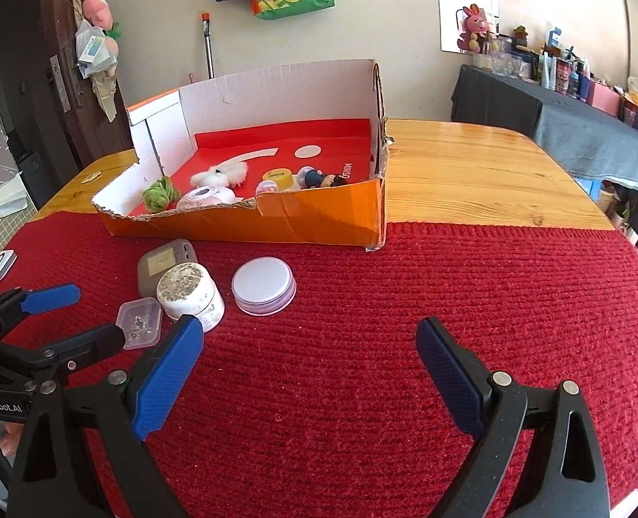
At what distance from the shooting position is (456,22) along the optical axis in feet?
2.513

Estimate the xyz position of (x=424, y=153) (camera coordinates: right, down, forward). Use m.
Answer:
(0.132, -0.127, 0.311)

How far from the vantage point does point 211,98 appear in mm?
320

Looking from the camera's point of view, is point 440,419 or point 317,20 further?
point 317,20

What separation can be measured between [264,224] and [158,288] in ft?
0.262

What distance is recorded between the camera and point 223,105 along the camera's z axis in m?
0.327

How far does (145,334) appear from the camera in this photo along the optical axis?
5.72 inches

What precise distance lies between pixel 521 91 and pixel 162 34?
1.555 m

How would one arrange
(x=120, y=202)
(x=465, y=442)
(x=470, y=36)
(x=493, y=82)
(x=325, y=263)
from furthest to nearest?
(x=470, y=36)
(x=493, y=82)
(x=120, y=202)
(x=325, y=263)
(x=465, y=442)

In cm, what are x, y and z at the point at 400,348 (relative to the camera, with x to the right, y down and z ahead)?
(4.3, 4.7, 13.8)

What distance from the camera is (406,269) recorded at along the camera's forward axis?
0.177 m

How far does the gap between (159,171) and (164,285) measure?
0.796ft

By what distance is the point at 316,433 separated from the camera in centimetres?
11.0

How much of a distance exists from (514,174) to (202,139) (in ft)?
1.399

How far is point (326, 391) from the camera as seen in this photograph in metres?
0.126

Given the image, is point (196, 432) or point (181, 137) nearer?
point (196, 432)

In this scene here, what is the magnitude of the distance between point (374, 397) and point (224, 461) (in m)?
0.078

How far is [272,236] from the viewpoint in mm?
197

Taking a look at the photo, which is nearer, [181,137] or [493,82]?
[181,137]

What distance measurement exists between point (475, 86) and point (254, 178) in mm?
1024

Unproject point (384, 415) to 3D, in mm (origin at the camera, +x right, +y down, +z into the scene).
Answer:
(31, 73, 114)

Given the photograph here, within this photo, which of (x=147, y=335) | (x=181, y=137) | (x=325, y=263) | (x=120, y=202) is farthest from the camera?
(x=181, y=137)

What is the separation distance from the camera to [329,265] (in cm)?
18.7
